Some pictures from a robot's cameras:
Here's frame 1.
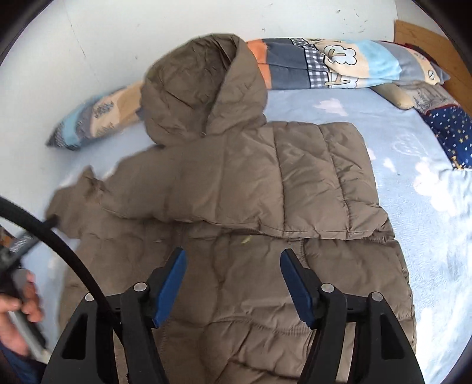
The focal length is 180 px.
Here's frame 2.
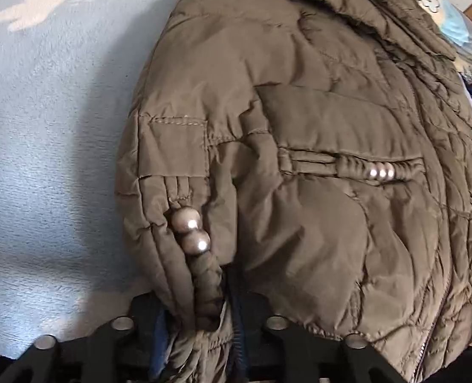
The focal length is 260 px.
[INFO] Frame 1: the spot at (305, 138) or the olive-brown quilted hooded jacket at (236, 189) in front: the olive-brown quilted hooded jacket at (236, 189)
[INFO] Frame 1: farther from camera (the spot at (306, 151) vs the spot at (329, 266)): the spot at (306, 151)
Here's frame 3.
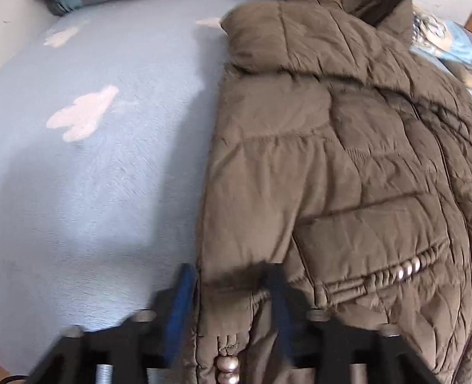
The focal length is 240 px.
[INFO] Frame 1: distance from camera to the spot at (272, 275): 15.4cm
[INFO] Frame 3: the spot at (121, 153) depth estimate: 18.6cm
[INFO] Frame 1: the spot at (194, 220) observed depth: 19.7cm
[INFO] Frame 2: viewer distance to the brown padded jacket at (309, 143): 12.6cm
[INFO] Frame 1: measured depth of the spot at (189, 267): 17.9cm
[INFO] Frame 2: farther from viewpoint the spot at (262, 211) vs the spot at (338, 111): the spot at (338, 111)
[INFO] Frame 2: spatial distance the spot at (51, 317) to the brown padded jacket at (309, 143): 15.2cm
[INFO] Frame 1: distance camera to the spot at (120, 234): 22.8cm
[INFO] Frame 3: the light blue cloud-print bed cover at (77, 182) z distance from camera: 16.8cm
